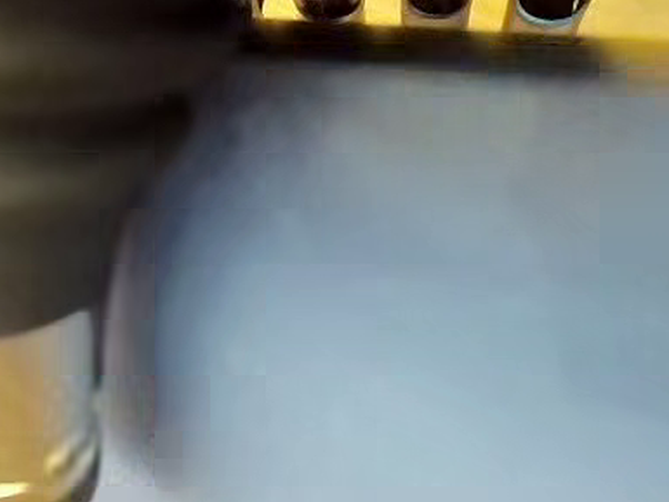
Operator: How much distance separates the camera from the light blue folder near (518, 376)?
Robot: Roughly 7.3 centimeters
Operator: How much distance separates the camera from the spot at (635, 417)?
Robot: Roughly 6.8 centimeters
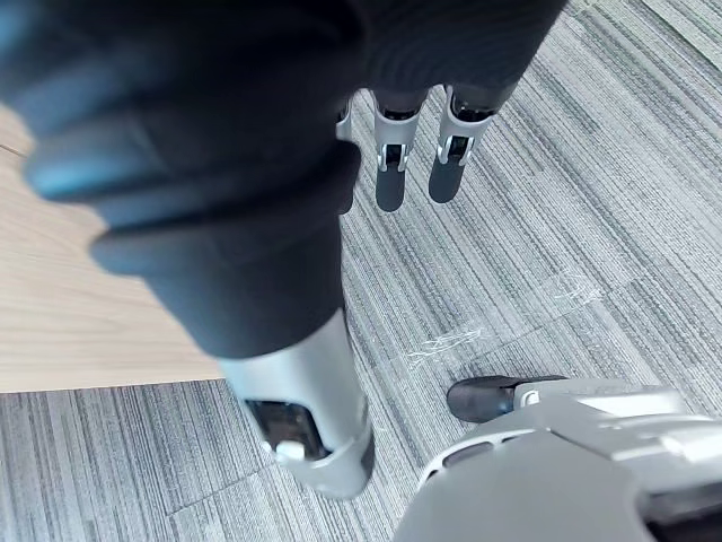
Operator: How much distance separates the camera from the spot at (119, 32)?
Robot: Roughly 3.5 centimeters
Operator: How much distance separates the camera from the spot at (417, 433)?
Robot: Roughly 56.0 centimeters
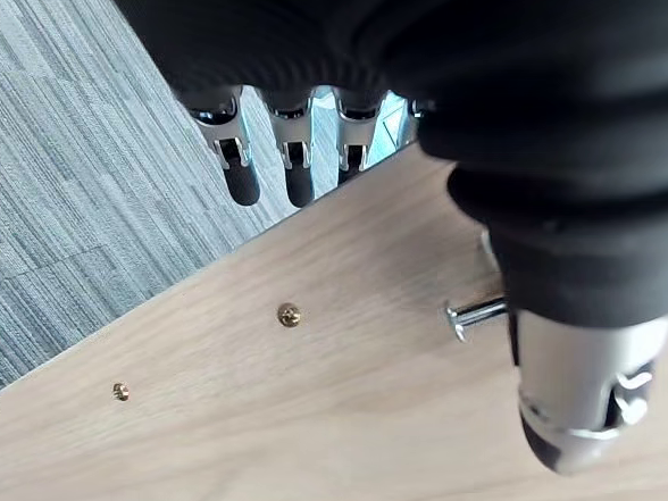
Operator: How much distance separates the camera from the metal pin near (469, 312)?
Robot: Roughly 8.8 centimeters
Operator: How much distance separates the camera from the spot at (65, 185)?
Robot: Roughly 89.1 centimeters
